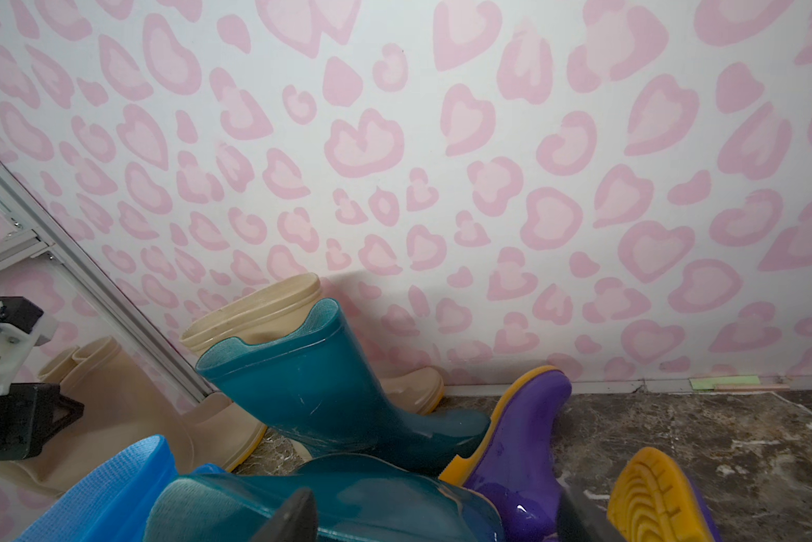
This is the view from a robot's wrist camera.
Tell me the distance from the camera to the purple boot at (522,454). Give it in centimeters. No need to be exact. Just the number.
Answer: 39
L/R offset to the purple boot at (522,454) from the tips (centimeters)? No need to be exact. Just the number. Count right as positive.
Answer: +10
